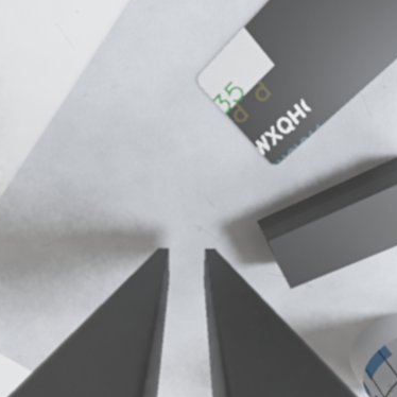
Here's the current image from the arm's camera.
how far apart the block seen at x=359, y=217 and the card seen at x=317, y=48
73 millimeters
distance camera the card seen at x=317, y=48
131 millimeters
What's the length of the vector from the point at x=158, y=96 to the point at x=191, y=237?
69 millimeters
